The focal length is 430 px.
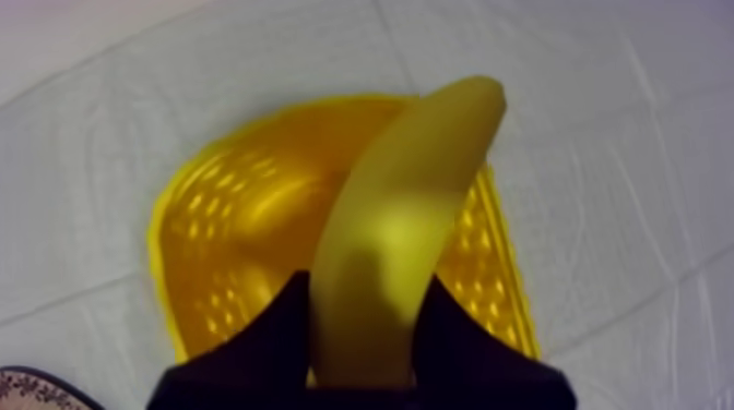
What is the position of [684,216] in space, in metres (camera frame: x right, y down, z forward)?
(0.298, 0.010, 0.337)

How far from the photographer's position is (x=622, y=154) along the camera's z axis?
1.096 ft

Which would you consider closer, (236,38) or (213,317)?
(213,317)

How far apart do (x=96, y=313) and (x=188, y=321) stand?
0.517 ft

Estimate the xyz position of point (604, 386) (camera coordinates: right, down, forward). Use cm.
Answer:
(20.1, 16.2, 31.5)

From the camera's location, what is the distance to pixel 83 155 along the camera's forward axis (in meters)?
0.29

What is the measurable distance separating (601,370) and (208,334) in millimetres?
316

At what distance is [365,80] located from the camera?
0.32 metres

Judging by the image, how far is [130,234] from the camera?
28.9cm

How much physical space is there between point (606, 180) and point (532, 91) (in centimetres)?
10.1

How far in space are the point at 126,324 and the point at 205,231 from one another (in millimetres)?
129

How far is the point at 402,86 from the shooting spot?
318mm

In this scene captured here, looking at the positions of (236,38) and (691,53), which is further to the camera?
(691,53)

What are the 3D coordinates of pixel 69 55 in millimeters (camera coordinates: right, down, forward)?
(-281, -137, 292)

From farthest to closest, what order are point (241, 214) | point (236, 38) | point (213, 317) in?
point (236, 38)
point (241, 214)
point (213, 317)

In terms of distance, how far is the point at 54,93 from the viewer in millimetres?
289

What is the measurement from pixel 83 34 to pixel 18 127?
0.349ft

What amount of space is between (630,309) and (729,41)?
369 millimetres

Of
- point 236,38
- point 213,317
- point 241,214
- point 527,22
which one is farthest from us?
point 527,22

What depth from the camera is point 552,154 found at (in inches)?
12.86

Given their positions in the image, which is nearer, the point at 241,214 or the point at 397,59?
the point at 241,214

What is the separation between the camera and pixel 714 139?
0.35m

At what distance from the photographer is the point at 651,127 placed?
34.1 cm
